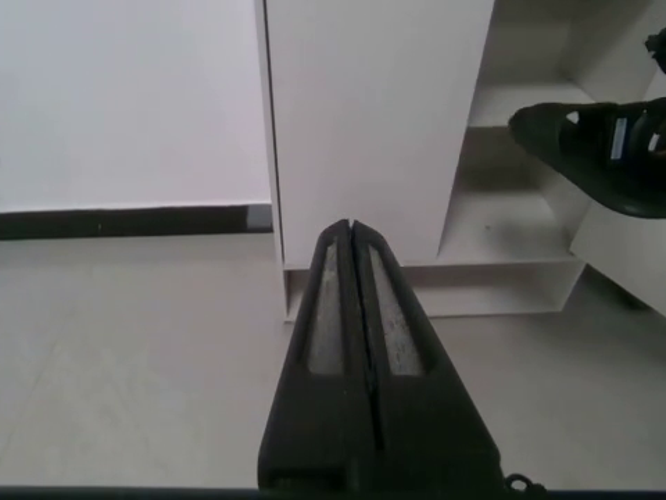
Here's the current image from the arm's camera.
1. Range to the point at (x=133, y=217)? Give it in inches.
29.7
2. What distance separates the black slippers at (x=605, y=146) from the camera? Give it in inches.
13.4
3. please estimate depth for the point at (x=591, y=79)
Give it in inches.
22.5
